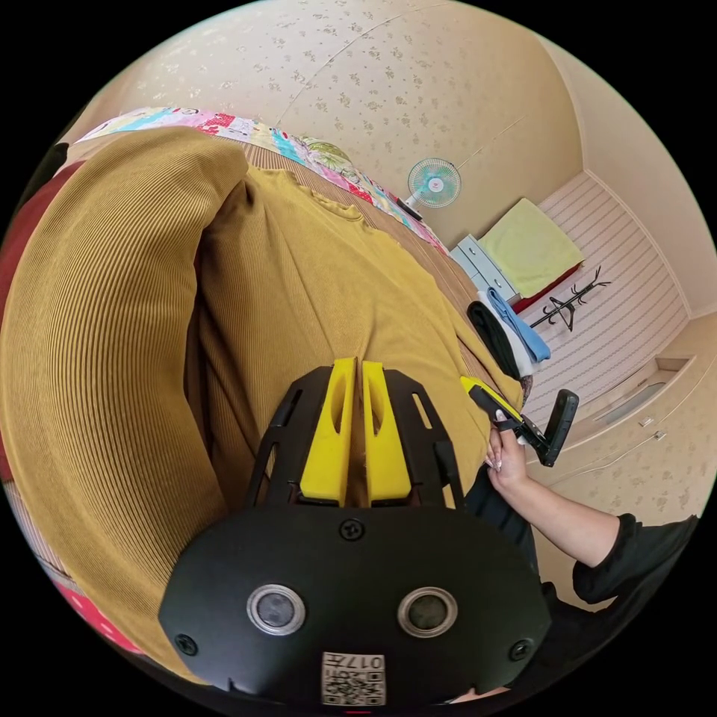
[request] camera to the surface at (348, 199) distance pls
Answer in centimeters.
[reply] 54.9
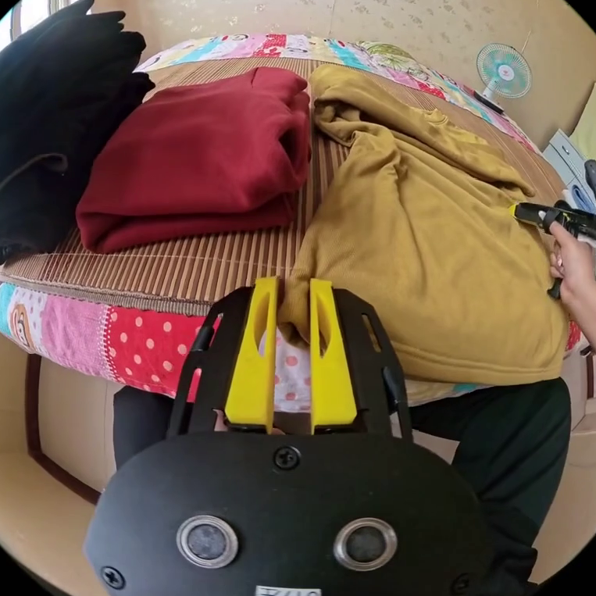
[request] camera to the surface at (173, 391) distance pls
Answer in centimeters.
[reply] 16.2
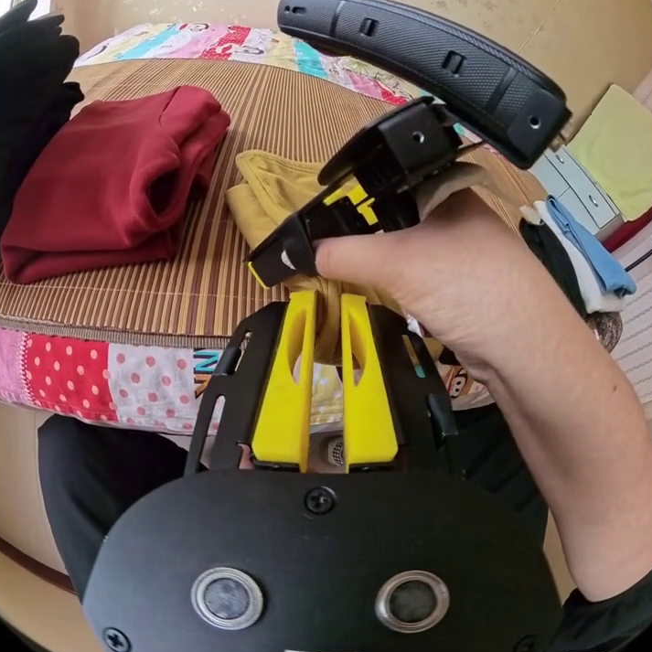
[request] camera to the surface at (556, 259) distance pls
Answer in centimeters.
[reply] 48.4
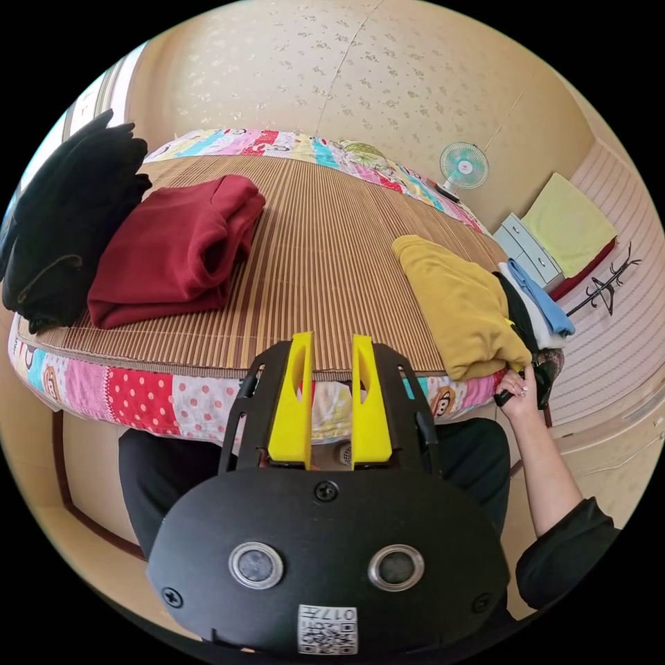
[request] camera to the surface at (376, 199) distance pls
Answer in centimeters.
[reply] 57.8
